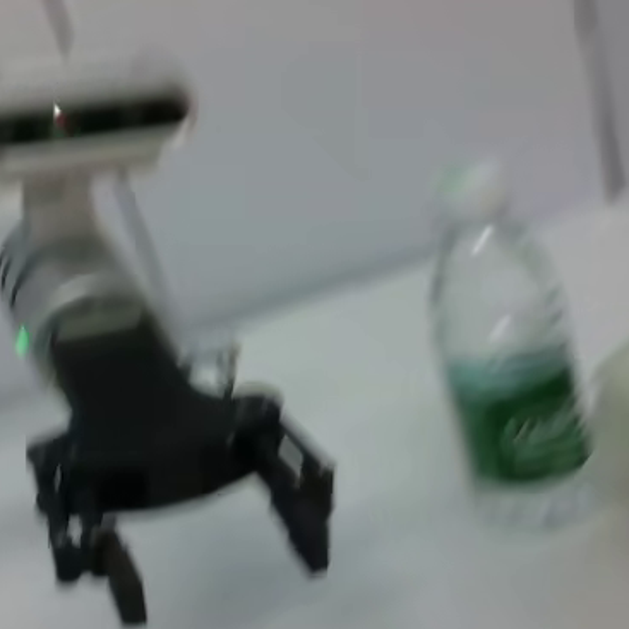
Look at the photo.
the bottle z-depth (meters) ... 0.461
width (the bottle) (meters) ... 0.058
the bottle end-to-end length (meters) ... 0.175
